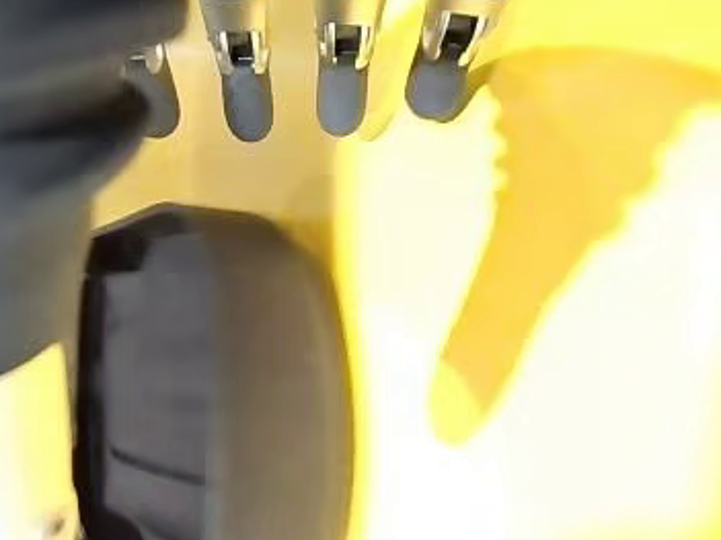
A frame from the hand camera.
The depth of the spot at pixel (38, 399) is 8.1 centimetres.
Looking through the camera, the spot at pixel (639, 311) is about 14.3 centimetres away.
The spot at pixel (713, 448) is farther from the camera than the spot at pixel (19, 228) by 7.4 centimetres.
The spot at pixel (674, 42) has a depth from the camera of 13.4 centimetres.
